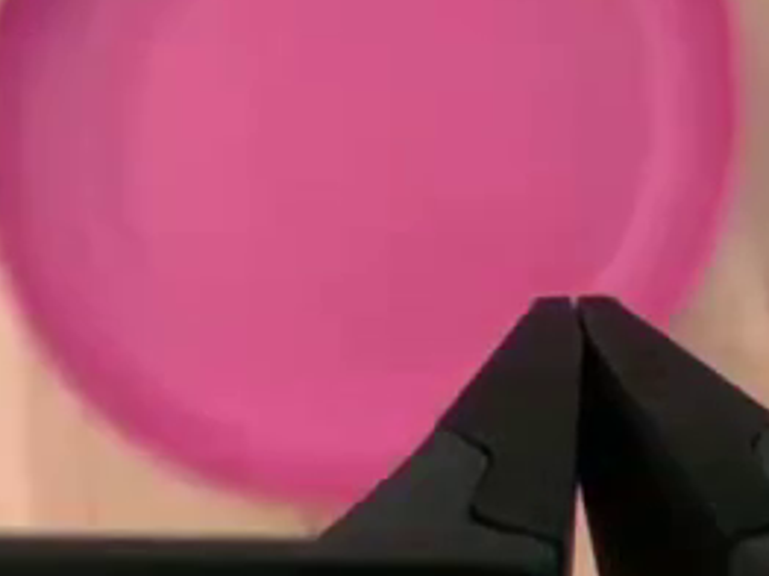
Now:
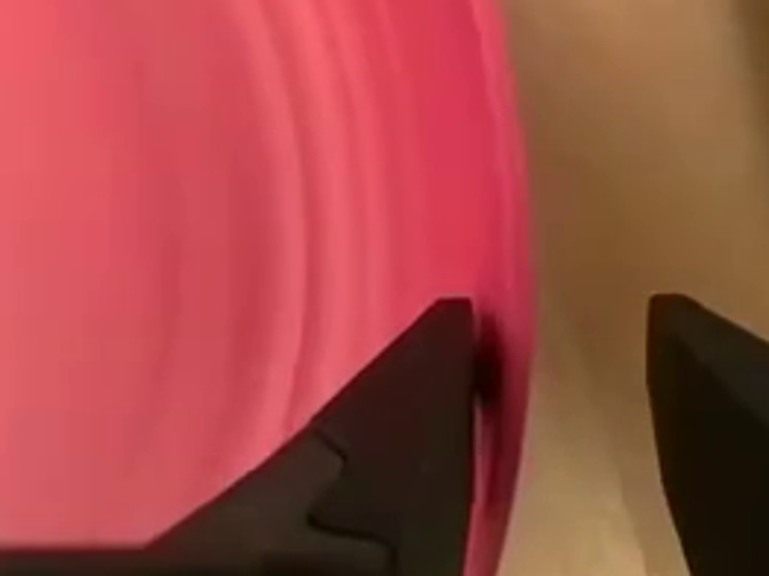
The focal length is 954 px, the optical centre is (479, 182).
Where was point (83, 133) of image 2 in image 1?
[523, 43]
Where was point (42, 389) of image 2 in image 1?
[485, 156]
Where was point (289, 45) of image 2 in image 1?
[624, 12]
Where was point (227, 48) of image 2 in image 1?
[595, 12]
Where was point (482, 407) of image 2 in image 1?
on the gripper
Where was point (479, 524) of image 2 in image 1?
on the gripper
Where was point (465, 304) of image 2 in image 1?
on the gripper
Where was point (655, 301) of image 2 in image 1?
on the gripper
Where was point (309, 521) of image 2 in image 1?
on the gripper
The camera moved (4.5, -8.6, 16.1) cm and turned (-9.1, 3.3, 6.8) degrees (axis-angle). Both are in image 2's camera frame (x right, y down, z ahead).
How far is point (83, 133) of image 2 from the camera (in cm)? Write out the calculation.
Same point in image 1: (523, 43)
Lens distortion: small
With the camera's turn undone = (523, 43) rotated by (9.1, -3.3, -6.8) degrees = (442, -117)
Shift in x = 442 - 83 = 359 px
Pixels from centre = 442 - 479 = -37 px
Depth = (focal length * move right - pixels from centre * move ahead) / shift = (954 * 4.5 - (-37) * 16.1) / 359 = (4293 - (-595.7)) / 359 = 4888.7 / 359 = 13.6 cm
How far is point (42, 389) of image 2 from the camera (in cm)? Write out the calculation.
Same point in image 1: (485, 156)
Lens distortion: small
With the camera's turn undone = (485, 156) rotated by (9.1, -3.3, -6.8) degrees = (417, 5)
Shift in y = 5 - 389 = -384 px
Pixels from centre = 5 - 182 = -177 px
Depth = (focal length * move down - pixels from centre * move ahead) / shift = (954 * (-8.6) - (-177) * 16.1) / (-384) = (-8204.4 - (-2849.7)) / (-384) = -5354.7 / (-384) = 13.9 cm
